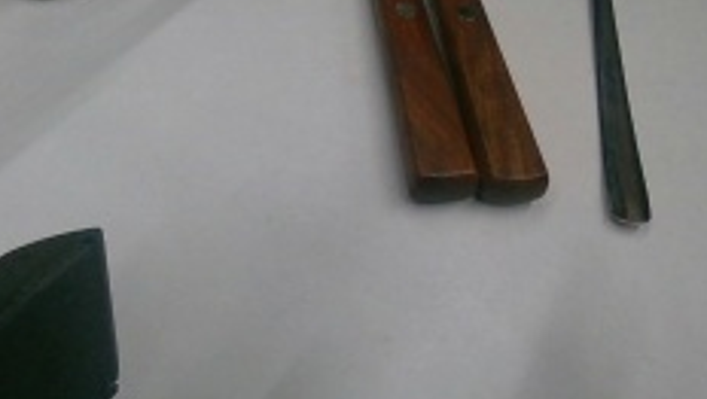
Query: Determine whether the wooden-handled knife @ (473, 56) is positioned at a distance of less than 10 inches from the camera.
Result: Yes.
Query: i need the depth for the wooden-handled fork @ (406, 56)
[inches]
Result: It's about 6.9 inches away.
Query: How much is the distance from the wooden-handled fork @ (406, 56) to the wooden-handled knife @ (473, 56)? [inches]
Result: Roughly 0.7 inches.
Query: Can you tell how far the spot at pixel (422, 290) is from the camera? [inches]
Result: It's about 5.7 inches away.
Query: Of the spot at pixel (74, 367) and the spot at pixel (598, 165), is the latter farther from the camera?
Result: Yes.
